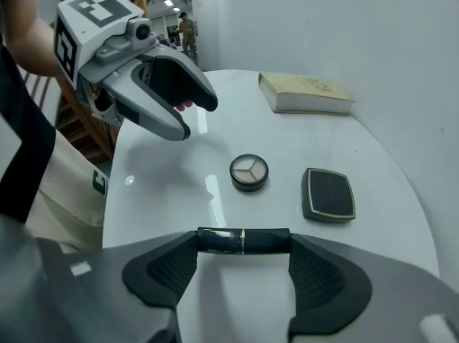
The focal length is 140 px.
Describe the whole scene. A gripper with dark fingertips holds a shiny black tube with a gold band over a glossy white table. On the table are a round container with a divided top, a dark square case with rounded corners and a thick, pale book-like object. At the upper left is another gripper device with black-and-white square markers, and a person is partly visible beside the table.
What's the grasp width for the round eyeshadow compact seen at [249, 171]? 0.046 meters
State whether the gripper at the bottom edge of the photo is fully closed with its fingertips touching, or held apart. Held apart, around an object
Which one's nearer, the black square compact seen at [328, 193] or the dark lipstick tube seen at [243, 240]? the dark lipstick tube
